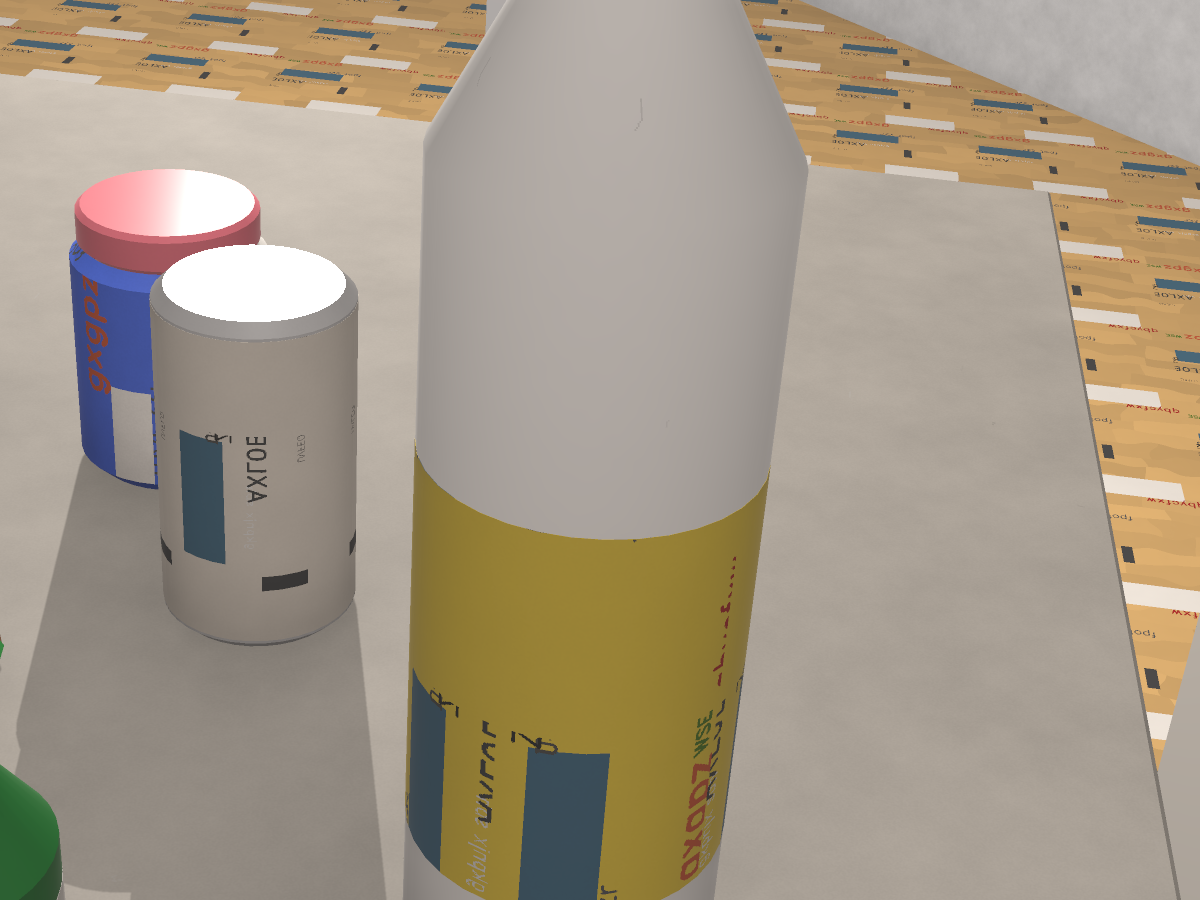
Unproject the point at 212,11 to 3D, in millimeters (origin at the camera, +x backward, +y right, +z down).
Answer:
(-4186, -818, -925)

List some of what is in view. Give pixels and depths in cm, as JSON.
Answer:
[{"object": "can", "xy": [256, 441], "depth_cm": 62.6}]

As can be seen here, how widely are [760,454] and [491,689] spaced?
0.087 metres

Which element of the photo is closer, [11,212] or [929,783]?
[929,783]

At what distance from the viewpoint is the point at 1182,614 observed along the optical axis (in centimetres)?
242.7

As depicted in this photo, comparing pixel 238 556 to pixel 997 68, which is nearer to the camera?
pixel 238 556

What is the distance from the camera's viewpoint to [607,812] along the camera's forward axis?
0.494 metres

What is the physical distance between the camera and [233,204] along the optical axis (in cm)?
72.9

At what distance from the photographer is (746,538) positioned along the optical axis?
0.479 metres

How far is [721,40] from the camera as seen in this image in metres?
0.423

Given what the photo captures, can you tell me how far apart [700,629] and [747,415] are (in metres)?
0.057

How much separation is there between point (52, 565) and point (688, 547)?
32.4 centimetres

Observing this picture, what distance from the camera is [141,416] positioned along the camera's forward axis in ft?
2.397

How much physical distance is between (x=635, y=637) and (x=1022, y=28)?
3.793 m

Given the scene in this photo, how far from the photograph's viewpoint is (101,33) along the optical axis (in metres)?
4.014

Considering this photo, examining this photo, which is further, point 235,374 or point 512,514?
point 235,374

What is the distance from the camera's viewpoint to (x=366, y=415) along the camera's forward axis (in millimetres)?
814

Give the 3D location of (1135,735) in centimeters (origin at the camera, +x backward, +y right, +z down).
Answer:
(-66.1, 17.9, 9.5)
